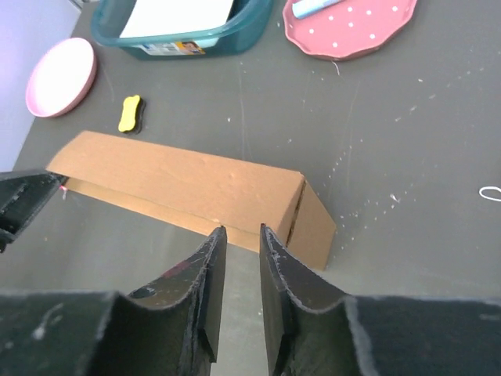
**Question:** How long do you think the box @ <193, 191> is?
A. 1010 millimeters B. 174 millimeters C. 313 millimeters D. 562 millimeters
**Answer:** C

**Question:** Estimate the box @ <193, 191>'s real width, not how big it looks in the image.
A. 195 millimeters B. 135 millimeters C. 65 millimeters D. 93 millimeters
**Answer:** C

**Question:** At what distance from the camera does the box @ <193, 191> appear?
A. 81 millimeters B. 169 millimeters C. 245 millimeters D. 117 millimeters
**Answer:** C

